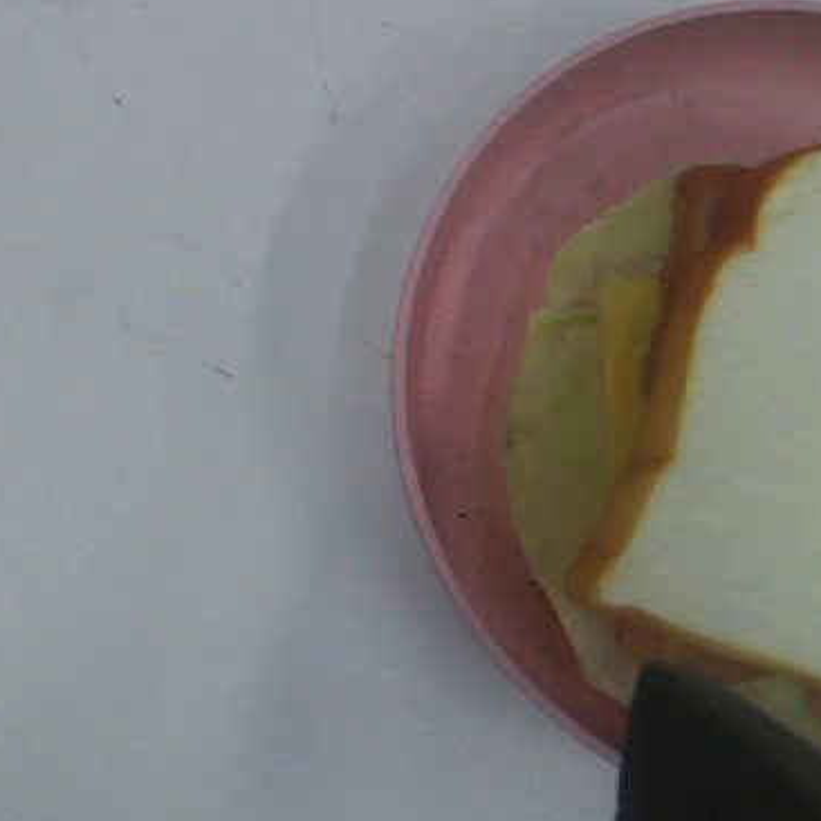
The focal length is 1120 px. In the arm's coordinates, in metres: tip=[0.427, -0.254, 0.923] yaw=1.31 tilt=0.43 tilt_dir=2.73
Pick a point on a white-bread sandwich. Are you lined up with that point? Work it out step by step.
White-bread sandwich: at (810, 436)
Where the gripper would land: (212, 616)
Error right in the image ≈ 0.137 m
Error up in the image ≈ 0.045 m
Image right, in the arm's axes = (cos(yaw), sin(yaw)) = (cos(1.31), sin(1.31)) = (0.258, 0.966)
Image up, in the arm's axes = (-sin(yaw), cos(yaw)) = (-0.966, 0.258)
Move = error right · image right + error up · image up = 0.137 · (0.258, 0.966) + 0.045 · (-0.966, 0.258) = (-0.008, 0.144) m
Goal = tip + move = (0.427, -0.254) + (-0.008, 0.144) = (0.419, -0.110) m
Length of the move = √((-0.008)² + 0.144²) = 0.144 m
Lined up (within 0.02 m)? 0.144 ≥ 0.02, so no
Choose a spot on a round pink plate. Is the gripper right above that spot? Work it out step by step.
Round pink plate: at (451, 301)
Where the gripper would land: (212, 616)
Error right in the image ≈ 0.064 m
Error up in the image ≈ 0.084 m
Image right, in the arm's axes = (cos(yaw), sin(yaw)) = (cos(1.31), sin(1.31)) = (0.258, 0.966)
Image up, in the arm's axes = (-sin(yaw), cos(yaw)) = (-0.966, 0.258)
Move = error right · image right + error up · image up = 0.064 · (0.258, 0.966) + 0.084 · (-0.966, 0.258) = (-0.065, 0.083) m
Goal = tip + move = (0.427, -0.254) + (-0.065, 0.083) = (0.362, -0.171) m
Length of the move = √((-0.065)² + 0.083²) = 0.105 m
Lined up (within 0.02 m)? 0.105 ≥ 0.02, so no
